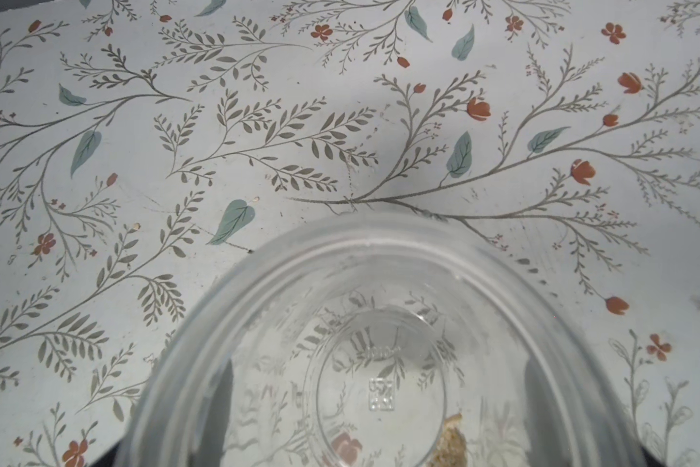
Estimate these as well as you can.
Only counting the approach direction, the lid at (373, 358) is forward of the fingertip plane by 58 mm.
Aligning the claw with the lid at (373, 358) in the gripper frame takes 6 mm left and 68 mm down.
